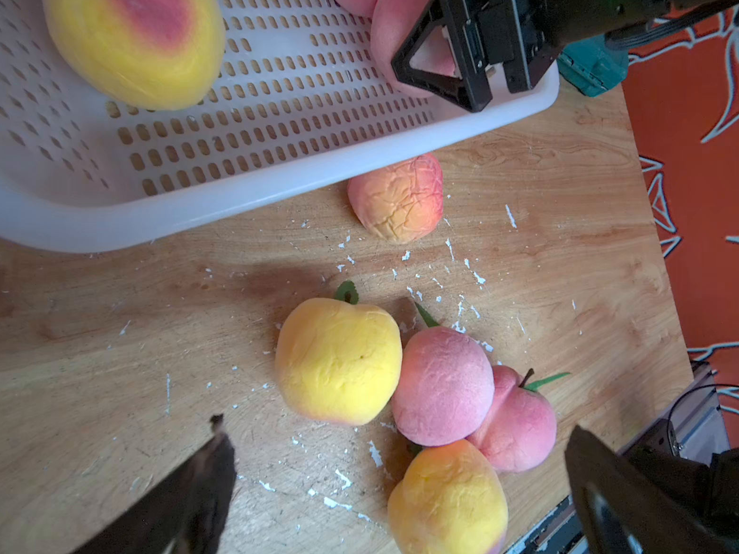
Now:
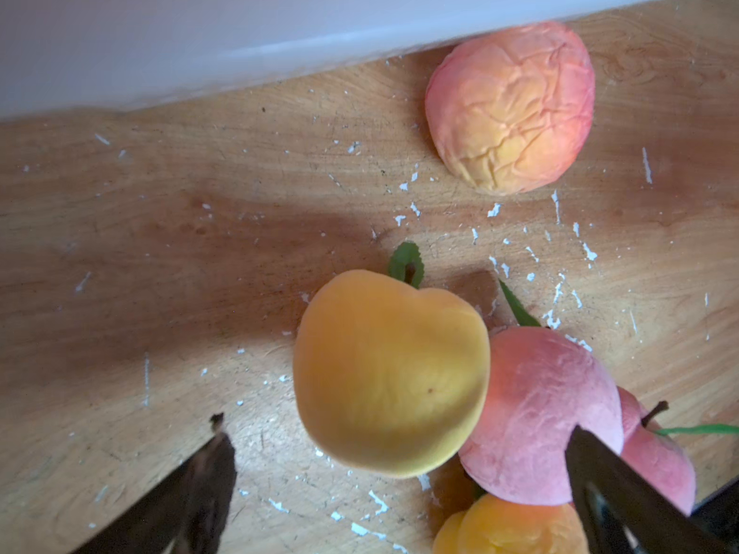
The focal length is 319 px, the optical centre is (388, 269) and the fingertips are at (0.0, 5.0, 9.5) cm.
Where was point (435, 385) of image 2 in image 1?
[364, 354]
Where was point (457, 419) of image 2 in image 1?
[380, 376]
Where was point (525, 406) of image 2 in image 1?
[427, 371]
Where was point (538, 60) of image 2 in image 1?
[403, 168]
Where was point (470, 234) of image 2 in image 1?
[391, 273]
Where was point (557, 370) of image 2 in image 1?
[445, 347]
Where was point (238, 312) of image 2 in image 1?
[231, 340]
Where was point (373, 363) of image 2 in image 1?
[325, 345]
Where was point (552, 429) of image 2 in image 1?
[444, 382]
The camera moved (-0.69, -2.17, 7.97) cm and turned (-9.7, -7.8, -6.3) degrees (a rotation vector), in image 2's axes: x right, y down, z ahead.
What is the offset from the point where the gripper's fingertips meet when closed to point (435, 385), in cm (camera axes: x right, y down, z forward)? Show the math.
Same point in image 1: (364, 354)
Lens distortion: small
With the camera's turn undone = (364, 354) rotated by (9.7, 7.8, 6.3) degrees = (402, 297)
Disparity in y = 297 - 385 = -88 px
Pixels from centre = 297 - 269 = 28 px
Depth = (focal length × move down - pixels from centre × move ahead) / disparity = (319 × (-2.17) - 28 × 7.97) / (-88) = (-692.23 - 223.16) / (-88) = -915.39 / (-88) = 10.4 cm
Right of the camera ≈ 1.5 cm
Down from the camera ≈ 3.5 cm
From the fingertips = (right, down, depth) - fingertips = (1.5, 3.5, 10.4) - (0.0, 5.0, 9.5) = (1.5, -1.5, 0.9) cm
If I closed now, would that point be between the fingertips? maybe
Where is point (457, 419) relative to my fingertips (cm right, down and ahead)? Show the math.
Same point in image 1: (380, 376)
Lens distortion: small
With the camera's turn undone = (380, 376) rotated by (9.7, 7.8, 6.3) degrees = (415, 320)
Disparity in y = 320 - 419 = -99 px
Pixels from centre = 320 - 269 = 51 px
Depth = (focal length × move down - pixels from centre × move ahead) / disparity = (319 × (-2.17) - 51 × 7.97) / (-99) = (-692.23 - 406.47) / (-99) = -1098.7 / (-99) = 11.1 cm
Right of the camera ≈ 2.4 cm
Down from the camera ≈ 4.9 cm
From the fingertips = (right, down, depth) - fingertips = (2.4, 4.9, 11.1) - (0.0, 5.0, 9.5) = (2.4, -0.1, 1.6) cm
If I closed now, would that point be between the fingertips? maybe
